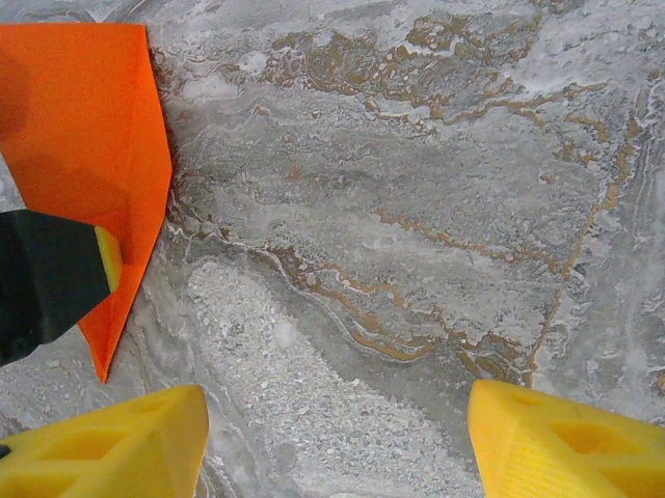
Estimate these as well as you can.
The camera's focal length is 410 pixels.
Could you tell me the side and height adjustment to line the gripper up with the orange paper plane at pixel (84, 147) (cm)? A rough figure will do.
15 cm to the left and 2 cm up, then it's aligned.

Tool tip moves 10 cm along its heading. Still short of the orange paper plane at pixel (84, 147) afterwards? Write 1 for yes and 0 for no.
1

